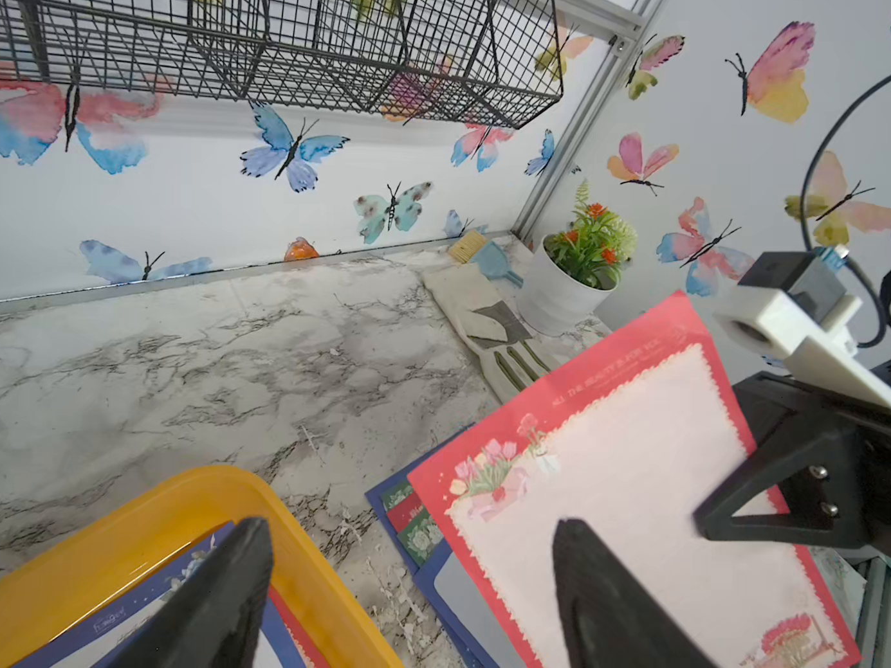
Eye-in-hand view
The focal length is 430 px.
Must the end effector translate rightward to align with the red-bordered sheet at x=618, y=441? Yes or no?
yes
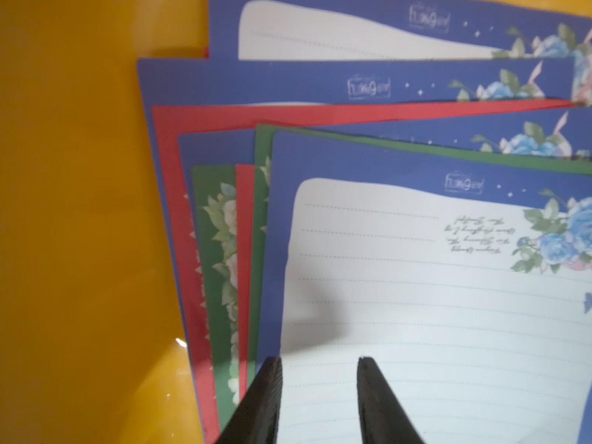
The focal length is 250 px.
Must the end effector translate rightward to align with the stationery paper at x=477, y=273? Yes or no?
yes
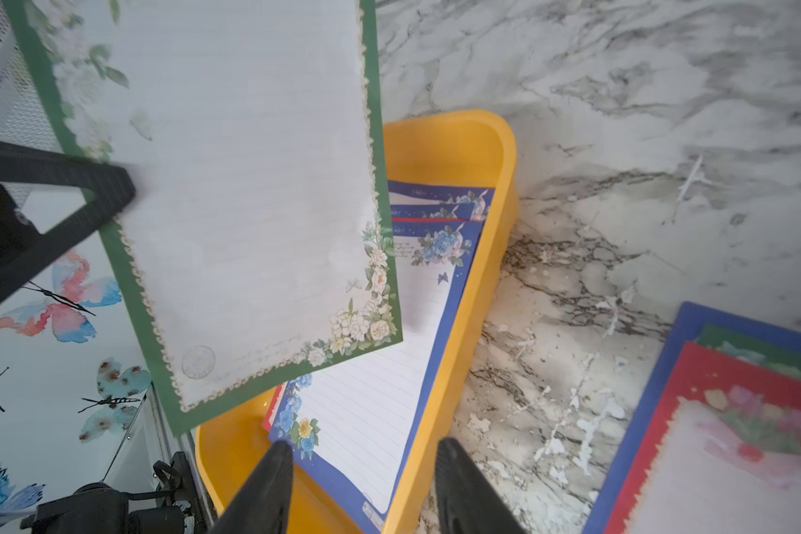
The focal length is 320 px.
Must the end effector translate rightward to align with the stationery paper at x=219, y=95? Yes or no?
no
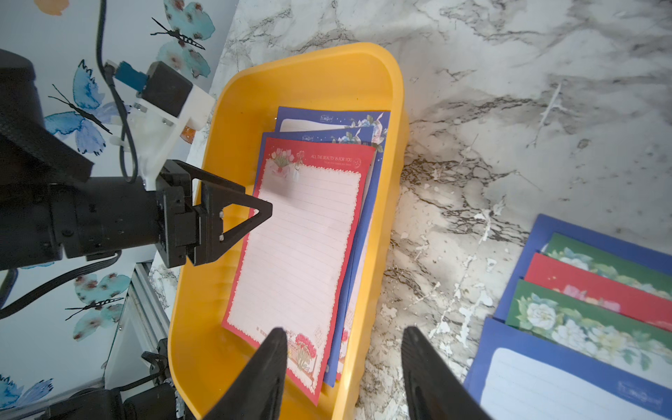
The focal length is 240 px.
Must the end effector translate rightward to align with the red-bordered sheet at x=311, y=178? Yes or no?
no
